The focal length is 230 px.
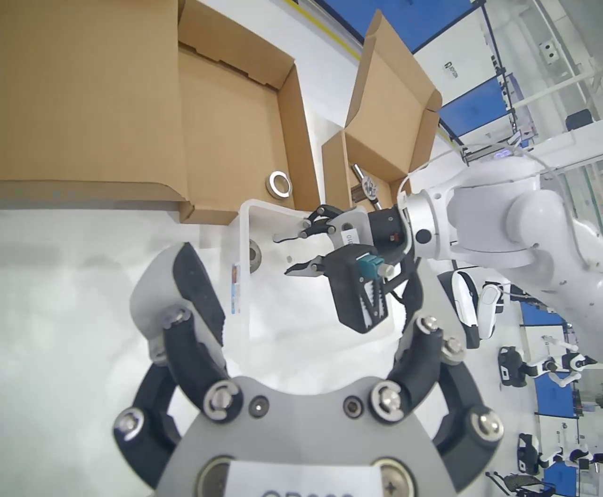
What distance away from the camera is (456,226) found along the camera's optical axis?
22.4 centimetres

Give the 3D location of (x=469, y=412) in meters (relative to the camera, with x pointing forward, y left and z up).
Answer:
(0.064, -0.050, -0.050)

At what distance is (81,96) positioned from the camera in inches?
8.21

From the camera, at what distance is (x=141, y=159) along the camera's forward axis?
0.749 feet

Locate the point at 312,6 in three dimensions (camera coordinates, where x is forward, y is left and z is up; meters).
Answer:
(1.844, -0.057, 2.141)

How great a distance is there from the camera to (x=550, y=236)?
0.179 metres

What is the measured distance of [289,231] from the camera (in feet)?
0.899

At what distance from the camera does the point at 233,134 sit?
0.383 m

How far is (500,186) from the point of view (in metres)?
0.190

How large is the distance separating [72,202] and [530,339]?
20.563 ft

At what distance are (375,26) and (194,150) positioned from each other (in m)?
0.469

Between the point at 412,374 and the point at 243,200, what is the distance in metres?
0.354

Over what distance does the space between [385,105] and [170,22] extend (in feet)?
1.526

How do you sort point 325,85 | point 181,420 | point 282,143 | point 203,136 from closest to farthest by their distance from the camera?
1. point 181,420
2. point 203,136
3. point 282,143
4. point 325,85

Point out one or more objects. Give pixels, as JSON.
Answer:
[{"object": "silver ring", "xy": [280, 182]}]

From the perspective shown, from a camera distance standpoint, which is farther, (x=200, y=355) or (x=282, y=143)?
(x=282, y=143)

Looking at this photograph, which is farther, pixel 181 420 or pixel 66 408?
pixel 181 420

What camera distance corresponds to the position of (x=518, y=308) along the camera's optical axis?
4.512 metres
